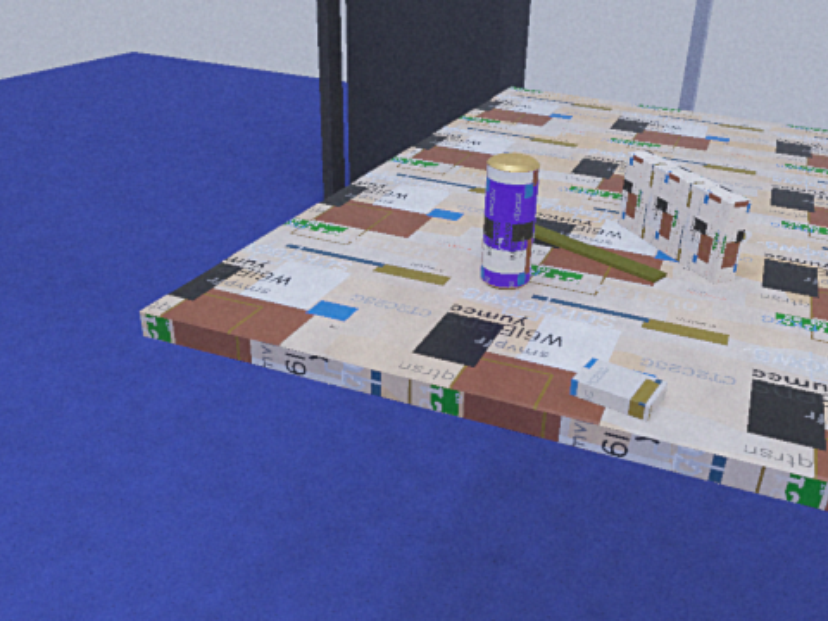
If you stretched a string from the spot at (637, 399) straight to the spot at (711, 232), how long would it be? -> about 30.6 centimetres
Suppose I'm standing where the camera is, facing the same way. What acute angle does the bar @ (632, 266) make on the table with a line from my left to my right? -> about 46 degrees
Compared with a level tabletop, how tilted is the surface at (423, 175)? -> about 0 degrees
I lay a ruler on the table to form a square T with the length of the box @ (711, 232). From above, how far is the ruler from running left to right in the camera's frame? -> about 22 degrees
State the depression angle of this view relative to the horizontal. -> about 28 degrees
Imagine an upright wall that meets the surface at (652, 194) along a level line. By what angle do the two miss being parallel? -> about 0 degrees
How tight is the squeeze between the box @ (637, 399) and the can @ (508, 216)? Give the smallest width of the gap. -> about 16.4 centimetres
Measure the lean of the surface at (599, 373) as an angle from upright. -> about 90 degrees
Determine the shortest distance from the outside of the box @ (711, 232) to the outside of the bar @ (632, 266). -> about 3.9 centimetres
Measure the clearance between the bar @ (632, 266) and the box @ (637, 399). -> about 21.2 centimetres
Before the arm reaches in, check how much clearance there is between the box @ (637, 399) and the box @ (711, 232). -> about 25.0 centimetres
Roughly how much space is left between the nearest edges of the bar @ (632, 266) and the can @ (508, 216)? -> about 9.3 centimetres
